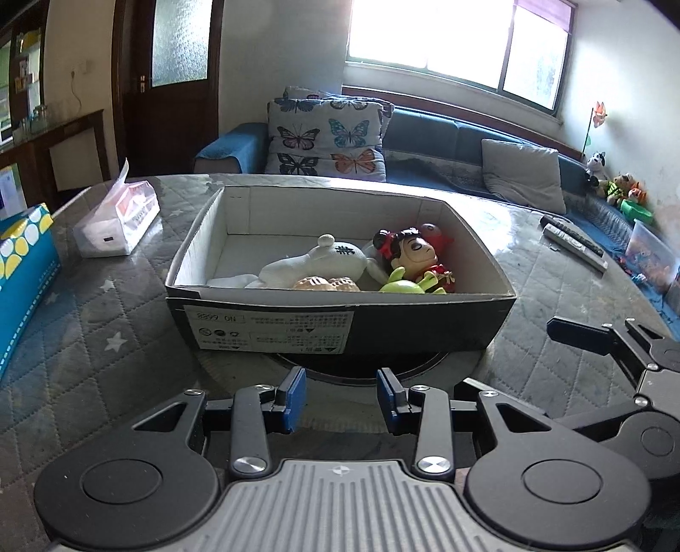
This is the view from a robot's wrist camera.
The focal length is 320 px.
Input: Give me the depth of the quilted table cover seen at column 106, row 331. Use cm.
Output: 24.0
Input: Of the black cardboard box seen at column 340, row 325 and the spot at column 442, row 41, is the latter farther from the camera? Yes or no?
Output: Yes
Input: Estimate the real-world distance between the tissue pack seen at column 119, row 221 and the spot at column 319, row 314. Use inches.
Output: 11.3
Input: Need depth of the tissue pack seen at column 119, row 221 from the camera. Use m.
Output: 0.302
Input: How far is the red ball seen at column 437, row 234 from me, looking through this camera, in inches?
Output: 13.6
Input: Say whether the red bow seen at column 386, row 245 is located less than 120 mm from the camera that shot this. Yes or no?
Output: No
